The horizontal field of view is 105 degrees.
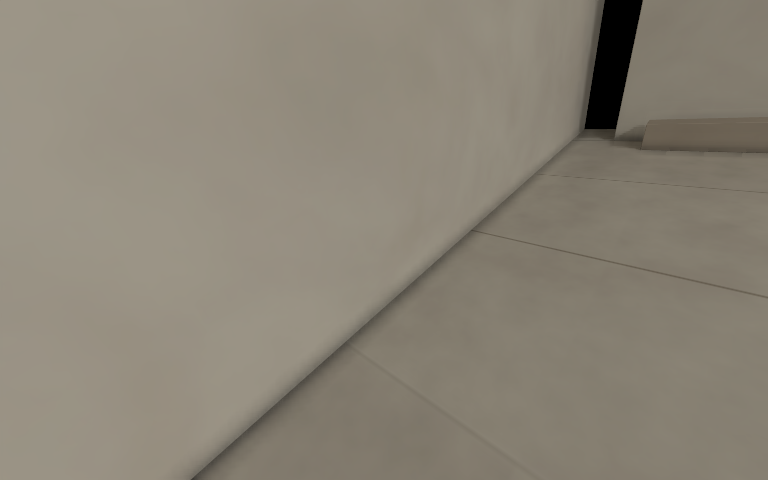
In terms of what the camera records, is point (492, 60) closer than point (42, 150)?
No

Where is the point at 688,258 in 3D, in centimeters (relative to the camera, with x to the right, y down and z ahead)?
(58.0, 3.5, 56.7)

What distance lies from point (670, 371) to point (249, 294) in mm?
557

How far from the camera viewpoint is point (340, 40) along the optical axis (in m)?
0.386

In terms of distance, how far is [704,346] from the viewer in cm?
41.4

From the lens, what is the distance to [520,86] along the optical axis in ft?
2.653

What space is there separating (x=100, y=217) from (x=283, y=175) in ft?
0.578

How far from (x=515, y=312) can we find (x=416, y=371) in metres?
0.207

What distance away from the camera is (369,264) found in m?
0.527

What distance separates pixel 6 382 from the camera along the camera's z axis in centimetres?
24.0

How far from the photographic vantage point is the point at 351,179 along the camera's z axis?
45.2 cm

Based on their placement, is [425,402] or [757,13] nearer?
[425,402]

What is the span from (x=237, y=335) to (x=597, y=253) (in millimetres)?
686

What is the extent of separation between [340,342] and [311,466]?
0.183 metres

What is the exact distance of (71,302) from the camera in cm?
25.7

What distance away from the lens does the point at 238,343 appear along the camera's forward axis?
379 millimetres

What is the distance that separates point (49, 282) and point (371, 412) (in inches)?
14.50

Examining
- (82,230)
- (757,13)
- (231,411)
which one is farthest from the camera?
(757,13)

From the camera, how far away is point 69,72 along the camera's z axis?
0.743 feet

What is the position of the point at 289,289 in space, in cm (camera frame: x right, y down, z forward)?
(-13.2, 6.9, 41.7)

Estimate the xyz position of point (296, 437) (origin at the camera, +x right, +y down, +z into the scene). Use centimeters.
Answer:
(-11.7, 26.5, 39.9)

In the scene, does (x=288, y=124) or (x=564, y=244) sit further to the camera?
(x=564, y=244)

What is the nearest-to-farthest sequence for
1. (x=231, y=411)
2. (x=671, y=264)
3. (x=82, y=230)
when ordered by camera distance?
(x=82, y=230)
(x=231, y=411)
(x=671, y=264)
